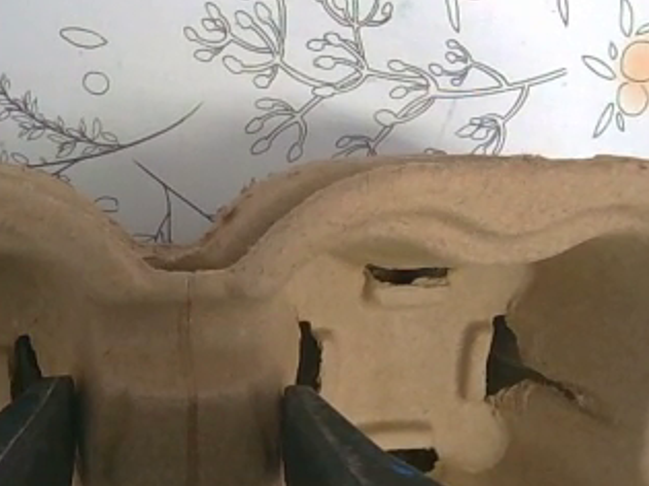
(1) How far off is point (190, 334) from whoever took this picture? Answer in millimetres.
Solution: 128 mm
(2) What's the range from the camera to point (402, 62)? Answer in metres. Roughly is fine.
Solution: 0.22 m
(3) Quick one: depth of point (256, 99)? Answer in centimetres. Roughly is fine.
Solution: 21 cm
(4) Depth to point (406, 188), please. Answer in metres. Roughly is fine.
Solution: 0.13 m
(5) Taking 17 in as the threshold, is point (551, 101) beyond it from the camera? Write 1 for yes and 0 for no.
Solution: 0
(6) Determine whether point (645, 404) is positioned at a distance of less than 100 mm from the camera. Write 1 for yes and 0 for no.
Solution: 0
